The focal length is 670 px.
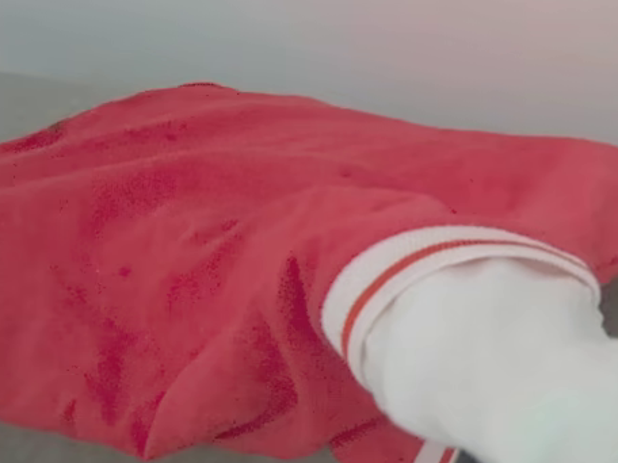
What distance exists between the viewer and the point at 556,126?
420 millimetres

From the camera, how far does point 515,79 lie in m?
0.410

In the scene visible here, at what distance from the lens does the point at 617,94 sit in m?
0.380

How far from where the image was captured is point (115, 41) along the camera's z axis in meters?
0.558

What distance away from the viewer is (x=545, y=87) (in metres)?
0.403

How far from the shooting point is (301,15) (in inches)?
17.80

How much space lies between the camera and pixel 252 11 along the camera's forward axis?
47.0 centimetres

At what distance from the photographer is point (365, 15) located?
0.427m

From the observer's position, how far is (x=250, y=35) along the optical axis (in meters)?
0.487
